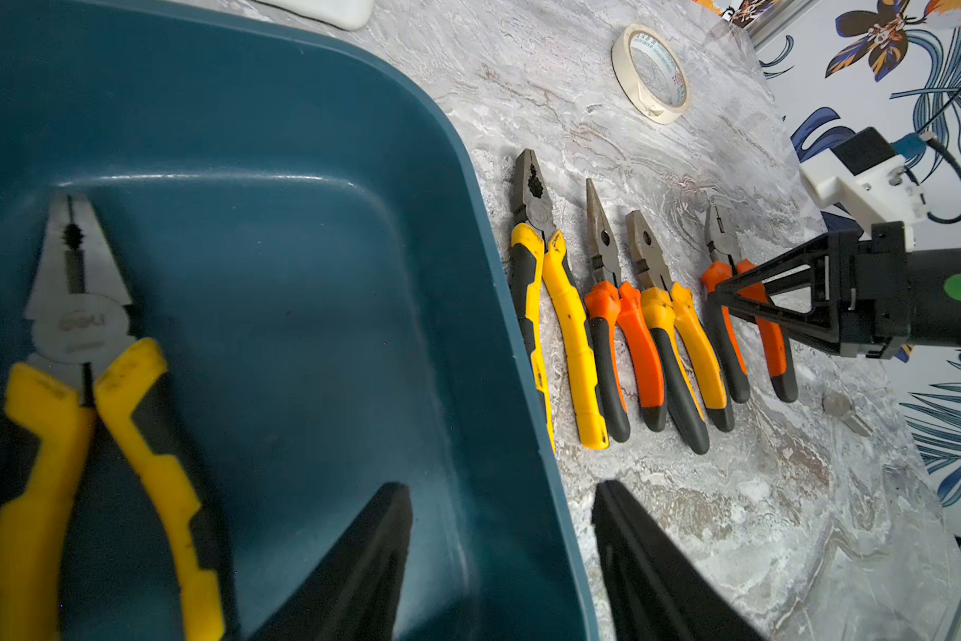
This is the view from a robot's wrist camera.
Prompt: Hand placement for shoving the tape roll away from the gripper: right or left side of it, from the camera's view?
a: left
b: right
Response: a

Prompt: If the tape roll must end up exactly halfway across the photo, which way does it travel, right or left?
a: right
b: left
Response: b

